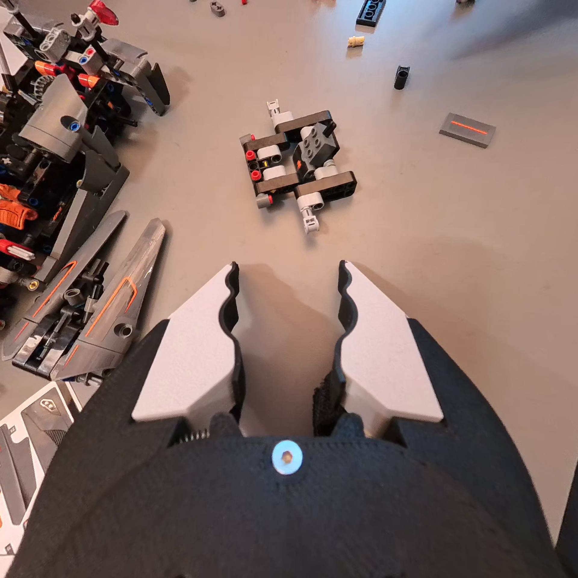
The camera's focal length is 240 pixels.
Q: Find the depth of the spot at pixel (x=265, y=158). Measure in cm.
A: approx. 15.8 cm
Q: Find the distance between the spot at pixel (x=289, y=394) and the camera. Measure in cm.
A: approx. 13.8 cm
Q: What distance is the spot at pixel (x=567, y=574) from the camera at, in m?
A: approx. 0.111 m
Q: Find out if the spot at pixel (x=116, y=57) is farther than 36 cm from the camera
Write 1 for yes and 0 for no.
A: 0
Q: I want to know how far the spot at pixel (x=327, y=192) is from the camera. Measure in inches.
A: approx. 6.0 in
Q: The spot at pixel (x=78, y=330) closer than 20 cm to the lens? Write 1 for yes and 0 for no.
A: 1
